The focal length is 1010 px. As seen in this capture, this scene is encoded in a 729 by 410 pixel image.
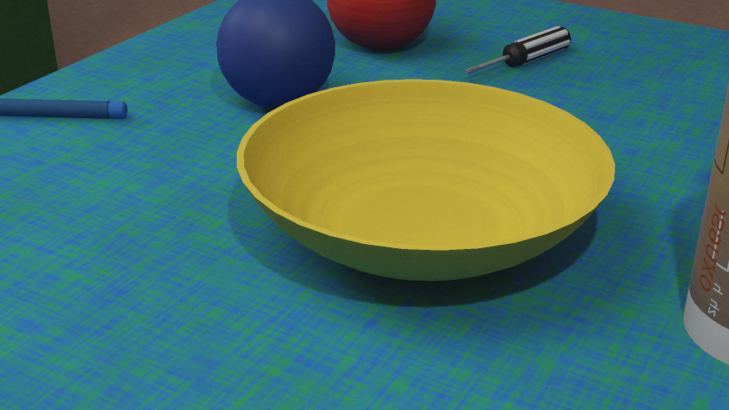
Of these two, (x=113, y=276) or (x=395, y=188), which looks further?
(x=395, y=188)

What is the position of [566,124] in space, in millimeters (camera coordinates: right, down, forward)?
(95, -38, 474)

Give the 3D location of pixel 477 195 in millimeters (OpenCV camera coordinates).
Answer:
(54, -4, 482)

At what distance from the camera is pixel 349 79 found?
0.617 meters

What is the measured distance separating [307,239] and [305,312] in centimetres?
3.2

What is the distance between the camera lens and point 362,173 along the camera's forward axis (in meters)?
0.494

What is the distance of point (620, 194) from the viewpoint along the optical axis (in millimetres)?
492

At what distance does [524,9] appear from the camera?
2.409ft

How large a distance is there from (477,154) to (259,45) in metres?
0.132

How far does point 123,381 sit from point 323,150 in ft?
0.550

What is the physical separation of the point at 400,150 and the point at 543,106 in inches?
2.89

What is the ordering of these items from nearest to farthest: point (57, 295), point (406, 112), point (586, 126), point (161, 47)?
point (57, 295)
point (586, 126)
point (406, 112)
point (161, 47)

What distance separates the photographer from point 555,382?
1.207ft

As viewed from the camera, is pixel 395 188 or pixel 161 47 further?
pixel 161 47

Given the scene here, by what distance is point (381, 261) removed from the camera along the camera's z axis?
15.06 inches

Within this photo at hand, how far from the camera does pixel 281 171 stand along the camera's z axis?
0.466 m

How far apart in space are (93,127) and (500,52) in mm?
265

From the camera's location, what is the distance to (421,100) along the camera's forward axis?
0.511 m

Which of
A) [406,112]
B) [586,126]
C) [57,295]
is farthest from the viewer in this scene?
[406,112]

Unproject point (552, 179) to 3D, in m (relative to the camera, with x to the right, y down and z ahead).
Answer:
(0.087, -0.012, 0.467)

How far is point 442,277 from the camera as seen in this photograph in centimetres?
39.6
